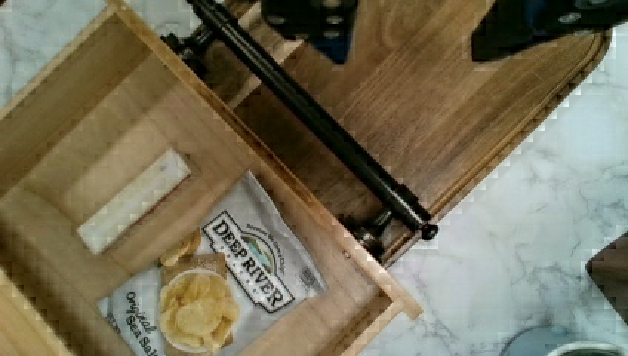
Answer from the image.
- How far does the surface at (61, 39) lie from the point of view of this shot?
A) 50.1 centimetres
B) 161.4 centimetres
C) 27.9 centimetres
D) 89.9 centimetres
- A
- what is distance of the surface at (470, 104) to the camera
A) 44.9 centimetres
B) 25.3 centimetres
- A
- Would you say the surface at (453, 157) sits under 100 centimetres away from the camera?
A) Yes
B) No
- A
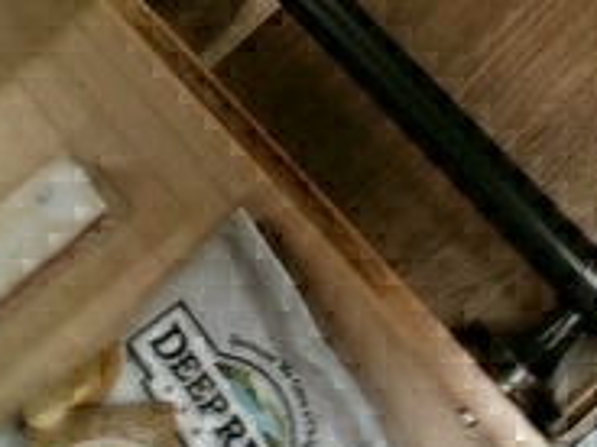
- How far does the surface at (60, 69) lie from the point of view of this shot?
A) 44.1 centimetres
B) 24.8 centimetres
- A
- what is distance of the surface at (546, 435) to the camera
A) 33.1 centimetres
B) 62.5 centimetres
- A
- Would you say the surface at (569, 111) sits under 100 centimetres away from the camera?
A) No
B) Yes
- B
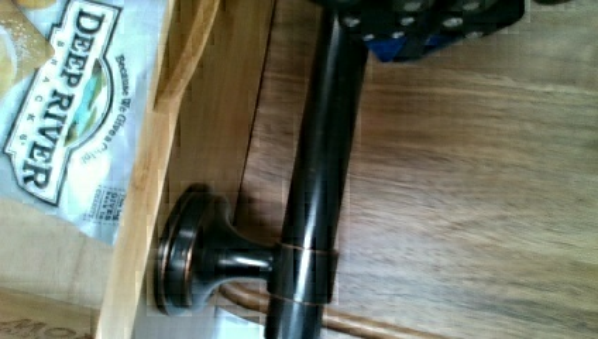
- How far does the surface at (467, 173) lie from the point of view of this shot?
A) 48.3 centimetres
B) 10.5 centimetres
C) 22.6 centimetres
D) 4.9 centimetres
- C
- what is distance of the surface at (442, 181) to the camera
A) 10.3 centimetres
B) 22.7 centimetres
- B
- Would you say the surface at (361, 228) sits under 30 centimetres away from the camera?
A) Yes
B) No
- A
